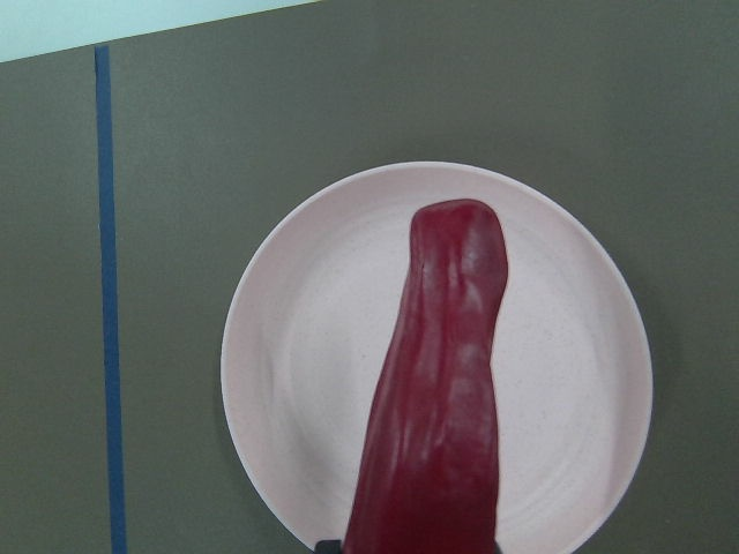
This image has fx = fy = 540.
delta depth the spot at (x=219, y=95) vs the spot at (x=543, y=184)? About 4.2 cm
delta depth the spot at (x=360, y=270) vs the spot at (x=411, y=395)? About 12.8 cm
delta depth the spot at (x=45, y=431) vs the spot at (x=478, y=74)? About 5.1 cm
